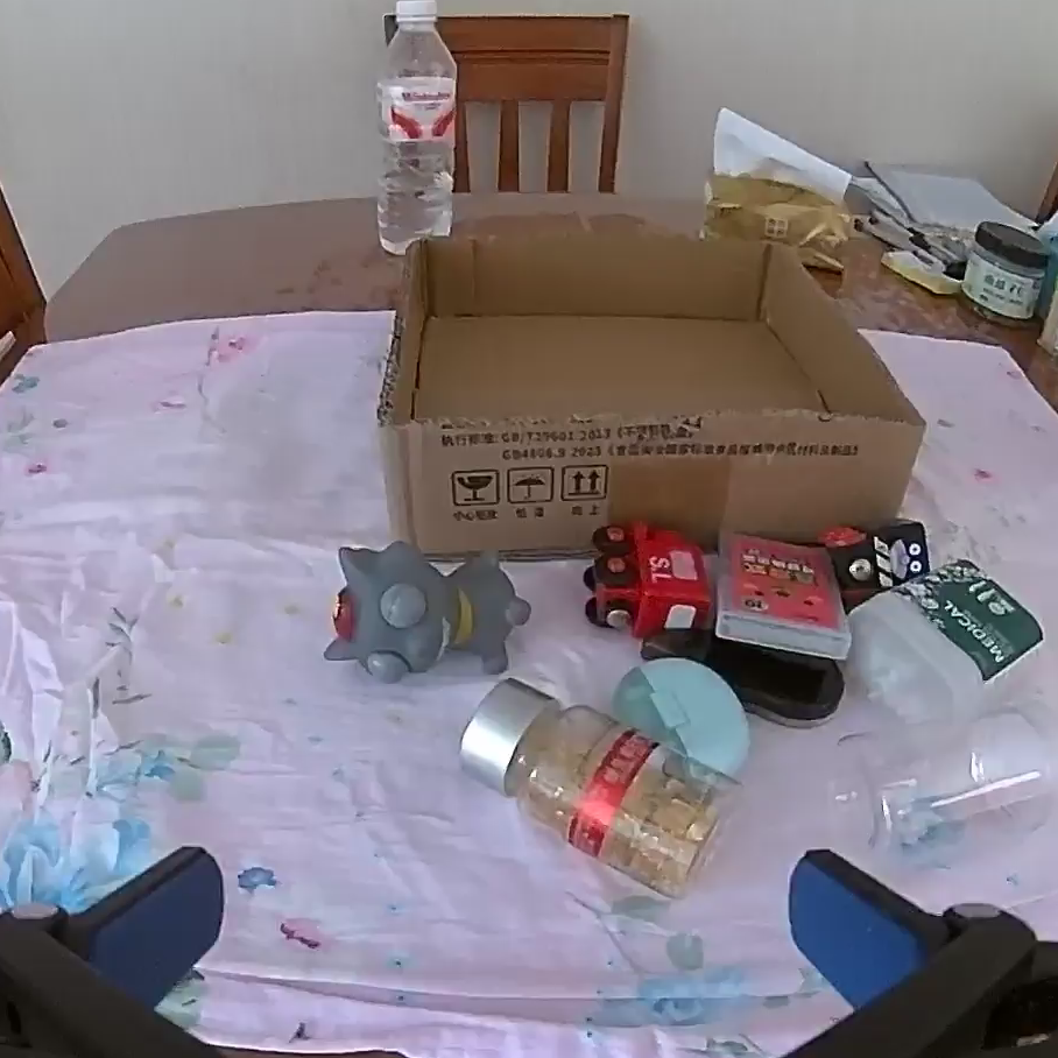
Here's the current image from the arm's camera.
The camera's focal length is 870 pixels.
Which word wrongly describes where the grey toy is relative to the red toy car, right or left?
right
To crop the red toy car out of this picture while leaving the grey toy in, which edge, right or left, should the crop come from?
right
